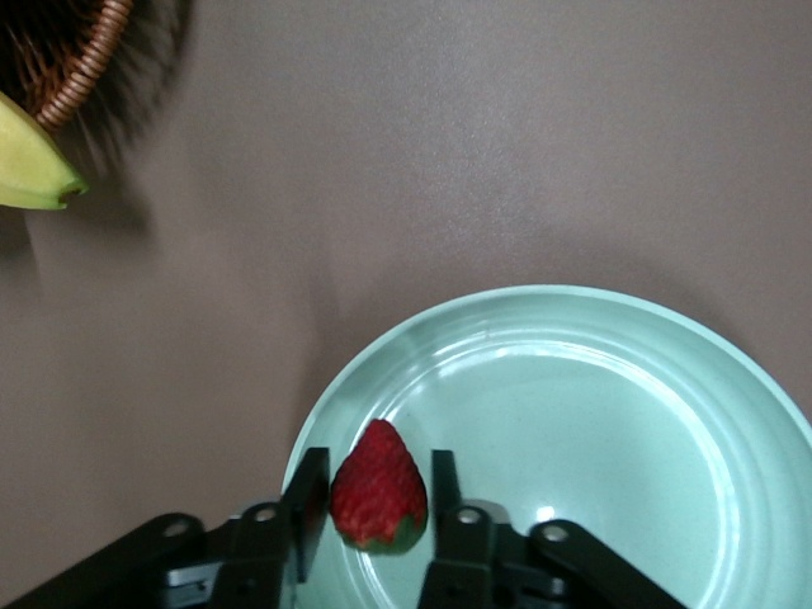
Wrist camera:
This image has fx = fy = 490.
Am I right that the strawberry is wider than 1.6 inches? Reply YES or NO.
NO

Compute the norm of the vector from the plate @ (609, 419) to the strawberry @ (377, 486).
That's roughly 3.9 inches.

From the camera's point of view, is the strawberry or the plate farther away?
It would be the plate.

